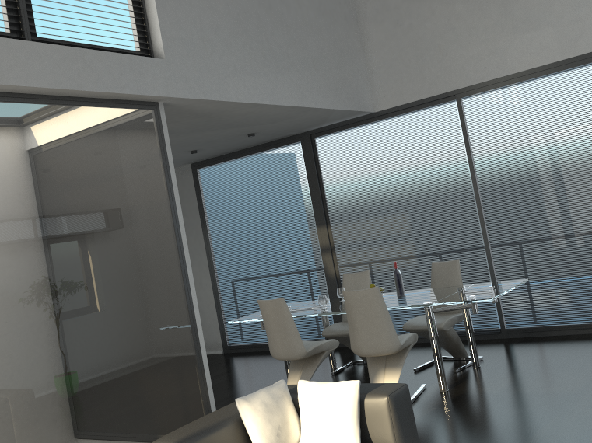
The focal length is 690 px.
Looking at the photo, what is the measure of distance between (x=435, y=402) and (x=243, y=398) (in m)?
2.48

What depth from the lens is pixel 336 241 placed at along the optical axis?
8459 mm

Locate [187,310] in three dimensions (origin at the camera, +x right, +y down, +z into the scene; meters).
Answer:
(-0.83, 0.68, 5.29)

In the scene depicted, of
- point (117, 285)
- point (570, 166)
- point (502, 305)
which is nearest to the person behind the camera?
point (117, 285)

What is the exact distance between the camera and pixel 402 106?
780 centimetres

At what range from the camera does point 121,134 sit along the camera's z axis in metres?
5.01

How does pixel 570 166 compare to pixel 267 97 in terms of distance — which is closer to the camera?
pixel 267 97

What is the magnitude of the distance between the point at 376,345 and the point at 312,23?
3.46 meters

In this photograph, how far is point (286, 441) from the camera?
3503 mm

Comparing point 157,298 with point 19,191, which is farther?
point 157,298

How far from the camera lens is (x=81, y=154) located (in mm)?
4690

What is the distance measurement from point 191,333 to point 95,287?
0.96m

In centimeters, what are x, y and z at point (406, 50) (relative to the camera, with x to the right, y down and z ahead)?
(124, -192, 771)

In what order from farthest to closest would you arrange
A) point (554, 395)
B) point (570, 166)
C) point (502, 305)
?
point (502, 305) → point (570, 166) → point (554, 395)

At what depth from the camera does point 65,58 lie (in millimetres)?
4506

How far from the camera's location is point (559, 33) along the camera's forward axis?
678 cm

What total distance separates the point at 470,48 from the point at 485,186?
1477 mm

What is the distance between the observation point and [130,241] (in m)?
4.93

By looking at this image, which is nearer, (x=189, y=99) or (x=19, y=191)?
(x=19, y=191)

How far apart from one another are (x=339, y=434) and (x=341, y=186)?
5.19m

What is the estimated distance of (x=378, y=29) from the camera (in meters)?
7.87

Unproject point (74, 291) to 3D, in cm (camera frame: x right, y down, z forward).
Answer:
(-144, 46, 448)

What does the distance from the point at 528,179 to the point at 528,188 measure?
3.4 inches
